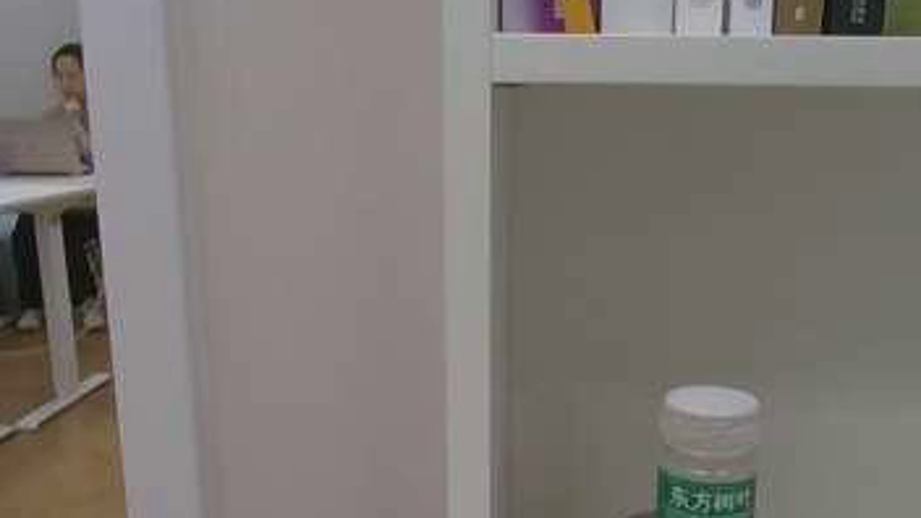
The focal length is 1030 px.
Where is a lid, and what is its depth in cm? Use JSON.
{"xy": [702, 419], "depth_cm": 41.3}
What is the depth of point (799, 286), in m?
0.650
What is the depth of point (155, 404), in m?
0.684
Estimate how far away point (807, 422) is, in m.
0.675
